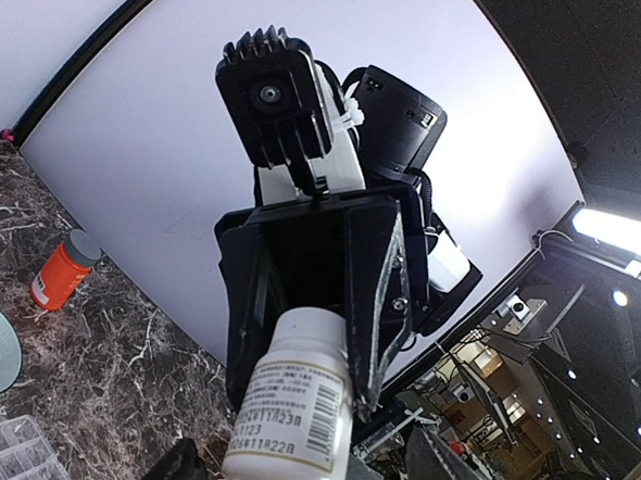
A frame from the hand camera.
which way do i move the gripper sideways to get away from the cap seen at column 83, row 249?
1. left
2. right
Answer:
2
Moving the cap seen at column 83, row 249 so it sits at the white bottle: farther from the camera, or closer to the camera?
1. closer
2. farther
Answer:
1
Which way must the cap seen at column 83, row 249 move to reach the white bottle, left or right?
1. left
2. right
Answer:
2
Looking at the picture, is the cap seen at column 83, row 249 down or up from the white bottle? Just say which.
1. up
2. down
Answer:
1
